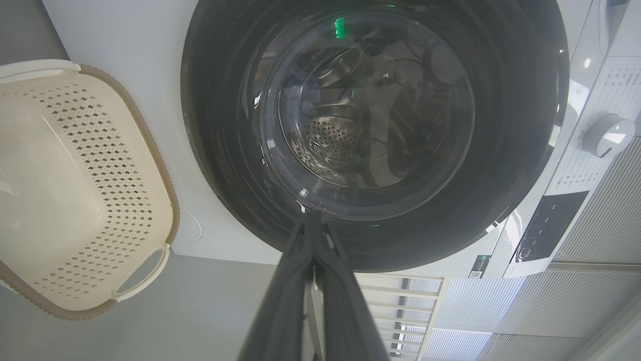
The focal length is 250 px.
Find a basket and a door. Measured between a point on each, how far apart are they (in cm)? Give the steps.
Basket: at (125, 166), depth ≈ 38.0 cm
Door: at (210, 150), depth ≈ 33.2 cm
Difference across the image ≈ 16.0 cm
Depth difference = 38.0 - 33.2 = 4.8 cm
Total distance = sqrt(difference across the image^2 + depth difference^2) = sqrt(16.0^2 + 4.8^2) = 16.7 cm
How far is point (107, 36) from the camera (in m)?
0.307
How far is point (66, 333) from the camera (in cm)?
34.2
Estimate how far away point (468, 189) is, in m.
0.324
